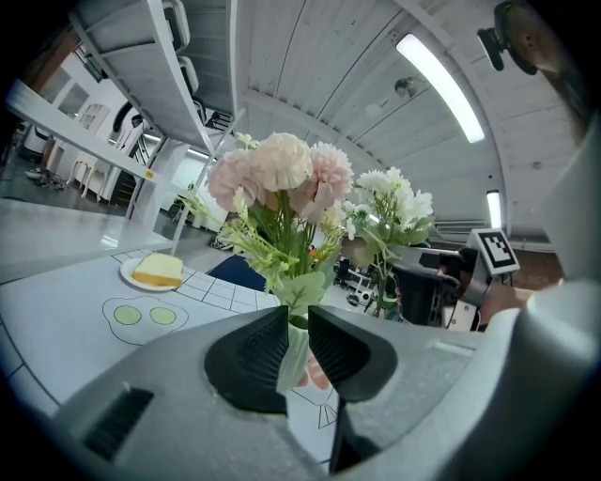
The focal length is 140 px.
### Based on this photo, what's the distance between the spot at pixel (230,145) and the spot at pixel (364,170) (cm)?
I get 380 centimetres.

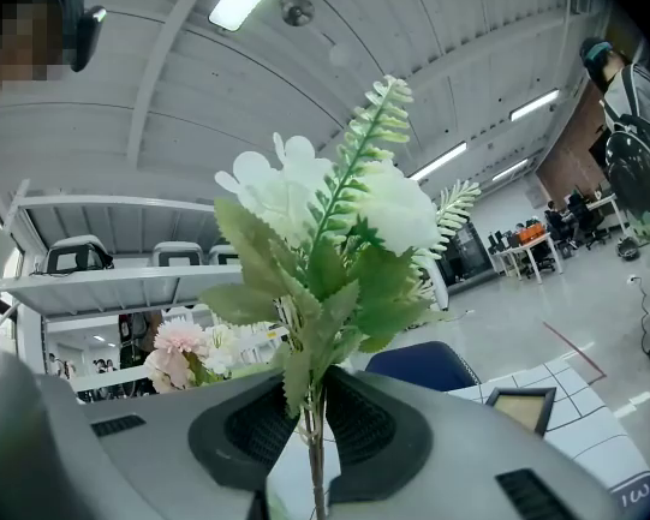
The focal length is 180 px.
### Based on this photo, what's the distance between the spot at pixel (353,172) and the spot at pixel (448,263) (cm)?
I get 582 centimetres.

